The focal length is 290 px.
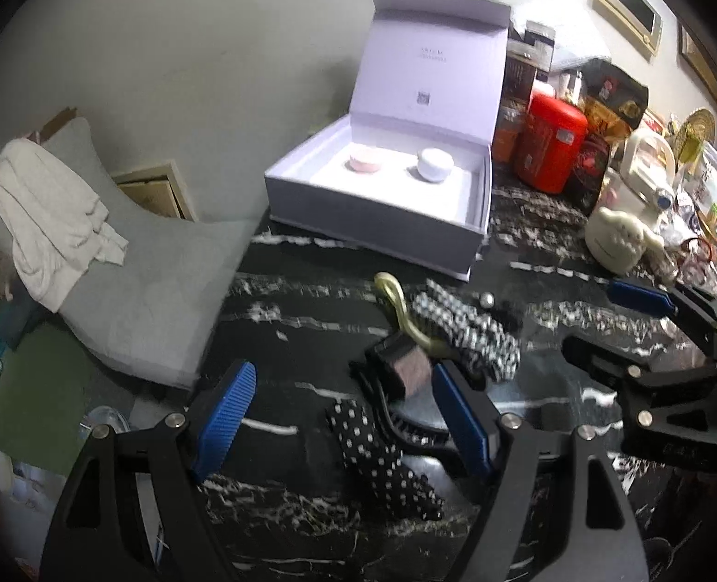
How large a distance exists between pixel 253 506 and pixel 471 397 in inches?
6.41

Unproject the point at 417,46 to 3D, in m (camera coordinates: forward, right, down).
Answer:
(0.315, 0.098, -0.381)

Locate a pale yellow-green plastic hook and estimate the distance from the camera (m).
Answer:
[393,296], 0.235 m

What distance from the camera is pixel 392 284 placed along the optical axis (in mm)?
235

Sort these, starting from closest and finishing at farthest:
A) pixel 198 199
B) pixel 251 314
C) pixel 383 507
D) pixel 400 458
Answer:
pixel 383 507 < pixel 400 458 < pixel 251 314 < pixel 198 199

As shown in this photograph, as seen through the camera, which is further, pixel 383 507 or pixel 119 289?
pixel 119 289

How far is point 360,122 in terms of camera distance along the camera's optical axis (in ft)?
1.294

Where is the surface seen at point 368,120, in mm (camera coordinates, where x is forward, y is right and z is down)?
(388, 19, -266)

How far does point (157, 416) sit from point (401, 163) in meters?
1.115

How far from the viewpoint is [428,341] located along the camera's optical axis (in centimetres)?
20.0

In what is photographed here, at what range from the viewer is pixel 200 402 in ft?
0.255

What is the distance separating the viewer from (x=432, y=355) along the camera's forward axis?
204 millimetres

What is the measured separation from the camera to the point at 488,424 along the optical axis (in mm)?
74

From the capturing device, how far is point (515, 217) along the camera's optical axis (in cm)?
33.3

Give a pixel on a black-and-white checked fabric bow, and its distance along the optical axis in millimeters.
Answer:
(467,333), 181 millimeters

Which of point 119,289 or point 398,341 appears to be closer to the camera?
point 398,341

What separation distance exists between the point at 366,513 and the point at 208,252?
2.289ft

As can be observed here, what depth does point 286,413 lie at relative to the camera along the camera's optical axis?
0.609ft

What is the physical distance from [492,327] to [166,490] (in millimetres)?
195
